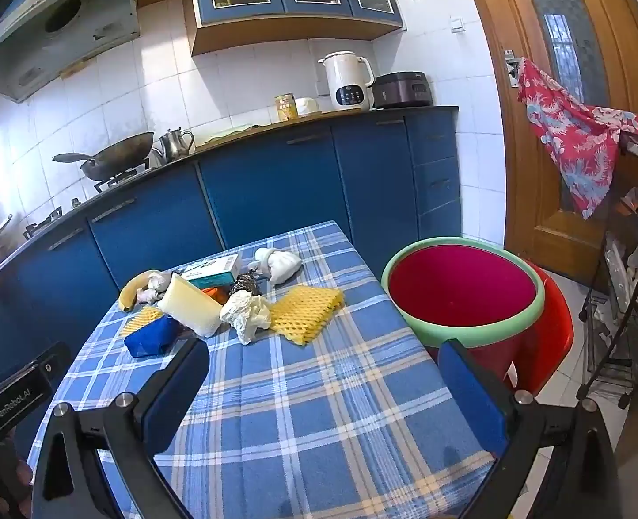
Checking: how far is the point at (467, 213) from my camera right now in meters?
Around 1.364 m.
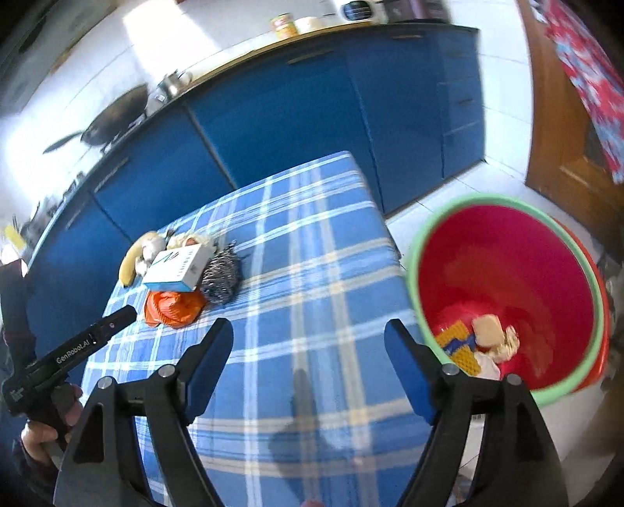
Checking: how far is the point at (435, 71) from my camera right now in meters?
Around 0.617 m.
